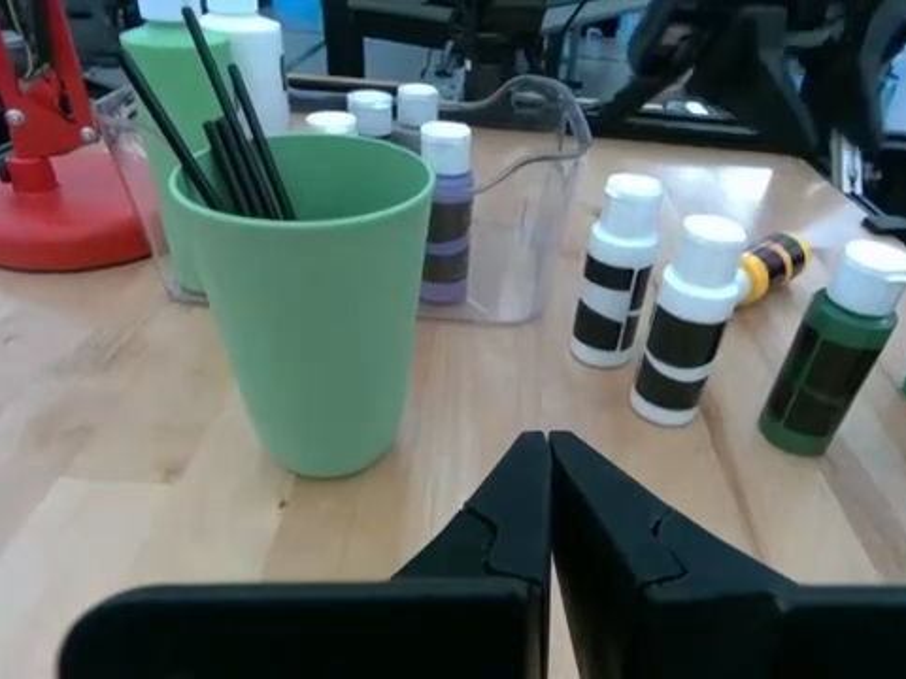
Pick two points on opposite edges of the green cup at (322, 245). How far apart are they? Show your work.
Physical size ≈ 13.4 cm
Edge pixels: (284, 135), (391, 445)
Size in the image = √((391 - 284)² + (445 - 135)²) = 328 px
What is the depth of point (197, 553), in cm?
22.4
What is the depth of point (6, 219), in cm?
37.5
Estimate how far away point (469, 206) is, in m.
0.319
